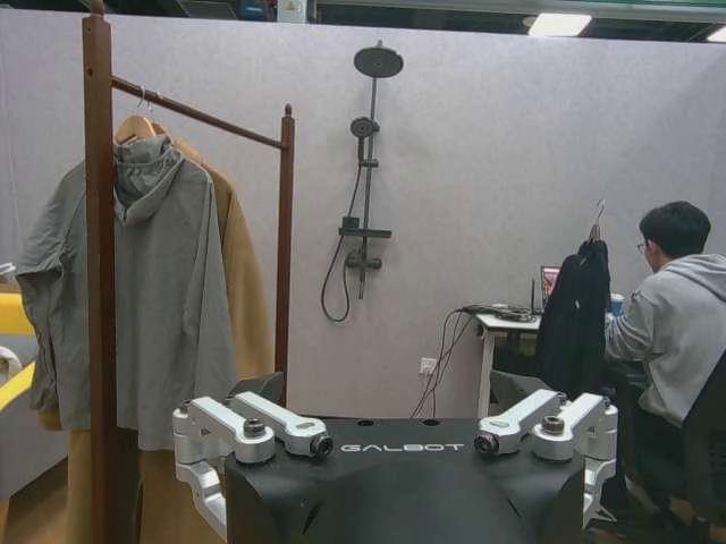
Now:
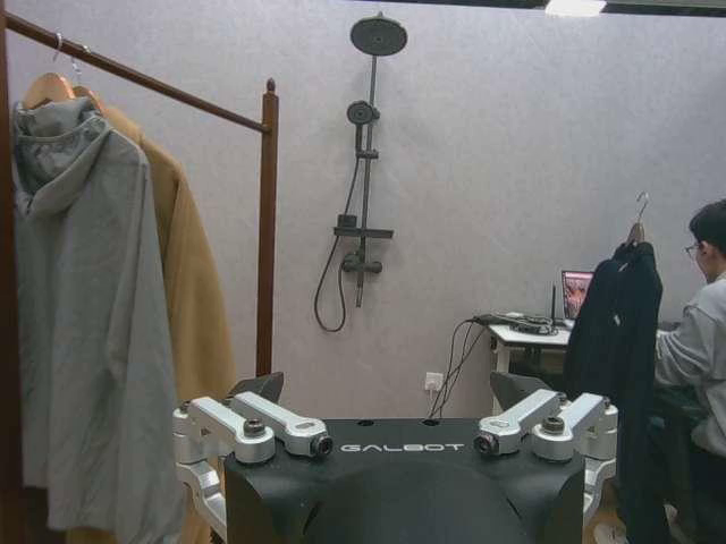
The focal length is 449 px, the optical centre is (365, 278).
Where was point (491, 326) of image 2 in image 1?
[478, 315]
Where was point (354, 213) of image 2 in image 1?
[357, 215]
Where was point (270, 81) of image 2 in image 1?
[288, 106]
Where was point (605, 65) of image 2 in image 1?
[579, 83]
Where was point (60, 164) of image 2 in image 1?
[149, 183]
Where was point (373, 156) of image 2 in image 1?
[374, 165]
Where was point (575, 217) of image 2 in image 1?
[554, 218]
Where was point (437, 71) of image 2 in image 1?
[430, 89]
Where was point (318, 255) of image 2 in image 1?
[324, 253]
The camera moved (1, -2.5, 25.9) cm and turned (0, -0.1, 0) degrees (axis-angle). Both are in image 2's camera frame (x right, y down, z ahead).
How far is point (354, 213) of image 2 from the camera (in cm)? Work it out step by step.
In image 1: (357, 215)
Lens distortion: small
Without the rotation = (357, 215) rotated by (0, 0.1, 0) degrees = (358, 215)
Shift in x = 358 - 354 = 4 px, too small to triangulate
Estimated depth ≈ 216.6 cm
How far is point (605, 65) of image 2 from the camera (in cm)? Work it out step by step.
In image 1: (579, 83)
Lens distortion: small
Without the rotation = (579, 83) rotated by (0, 0.1, 0) degrees = (580, 83)
Shift in x = 580 - 605 = -25 px
Pixels from centre = 580 - 365 = 215 px
Depth = (focal length · move right - pixels from centre · move ahead) / shift = (449 · 1 - 215 · 25.9) / (-25) = (449 - 5568.5) / (-25) = -5119.5 / (-25) = 204.8 cm
